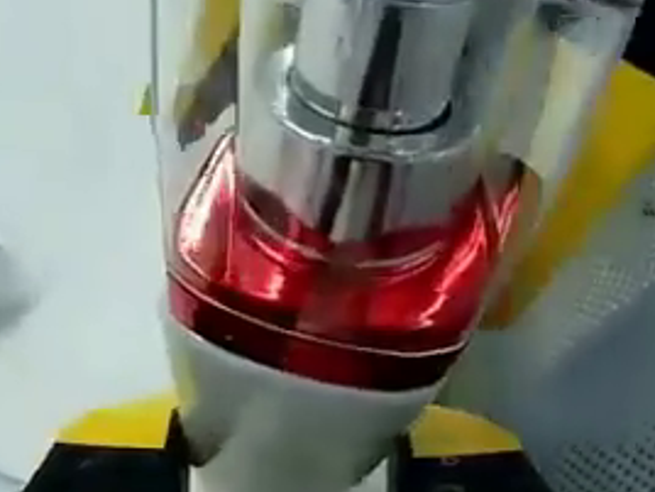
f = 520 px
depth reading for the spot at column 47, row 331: 17.7 cm
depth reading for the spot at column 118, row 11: 36.7 cm
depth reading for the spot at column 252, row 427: 7.7 cm
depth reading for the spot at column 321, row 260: 6.1 cm
